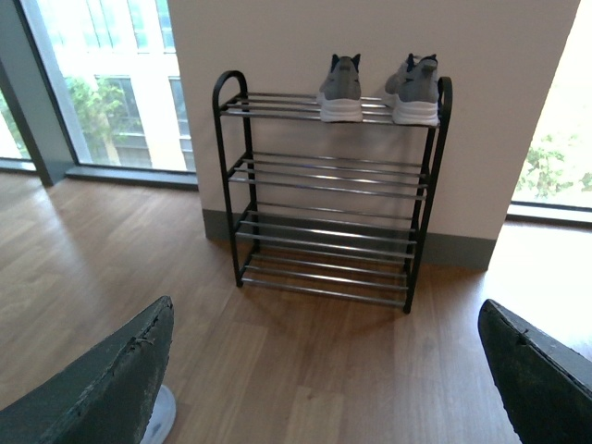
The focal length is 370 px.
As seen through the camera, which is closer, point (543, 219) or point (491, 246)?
point (491, 246)

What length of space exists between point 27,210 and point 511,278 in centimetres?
167.0

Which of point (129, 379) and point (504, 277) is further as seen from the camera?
point (504, 277)

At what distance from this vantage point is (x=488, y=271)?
1056mm

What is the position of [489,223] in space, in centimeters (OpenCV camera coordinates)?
(53.5, -0.9, 101.4)

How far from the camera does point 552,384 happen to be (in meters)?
0.073

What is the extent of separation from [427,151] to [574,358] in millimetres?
903

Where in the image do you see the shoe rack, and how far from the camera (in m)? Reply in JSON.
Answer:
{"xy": [227, 188], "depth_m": 0.945}

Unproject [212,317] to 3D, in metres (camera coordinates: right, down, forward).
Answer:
(-0.206, 0.223, 0.900)

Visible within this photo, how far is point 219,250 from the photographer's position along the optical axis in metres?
1.145

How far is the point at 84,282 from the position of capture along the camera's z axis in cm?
102.1

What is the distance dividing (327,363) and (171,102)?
4.117 ft

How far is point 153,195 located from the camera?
4.858 feet

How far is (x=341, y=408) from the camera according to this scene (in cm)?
70.2

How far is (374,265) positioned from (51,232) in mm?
1081

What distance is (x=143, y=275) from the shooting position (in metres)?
1.046

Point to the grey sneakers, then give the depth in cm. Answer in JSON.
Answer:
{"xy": [341, 91], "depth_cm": 63.8}

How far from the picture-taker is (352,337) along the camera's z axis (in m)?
0.845

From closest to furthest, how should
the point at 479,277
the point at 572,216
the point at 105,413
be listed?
1. the point at 105,413
2. the point at 479,277
3. the point at 572,216
